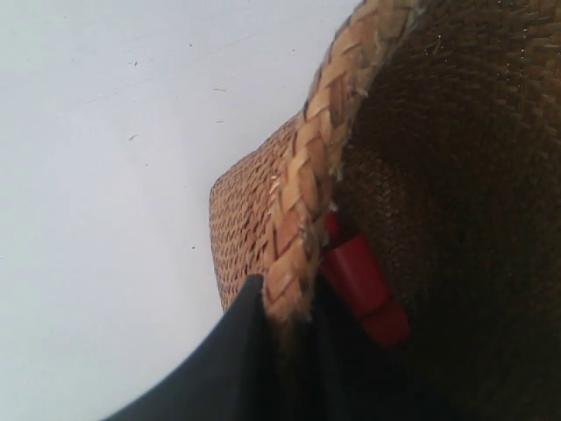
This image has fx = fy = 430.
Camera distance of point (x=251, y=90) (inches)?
13.8
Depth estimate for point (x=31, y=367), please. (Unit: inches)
10.5
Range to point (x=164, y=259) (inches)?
12.0
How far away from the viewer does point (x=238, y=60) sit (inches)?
13.9
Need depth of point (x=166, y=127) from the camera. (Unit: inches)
12.7
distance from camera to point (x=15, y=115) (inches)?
11.6
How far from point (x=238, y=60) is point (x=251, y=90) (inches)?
1.0
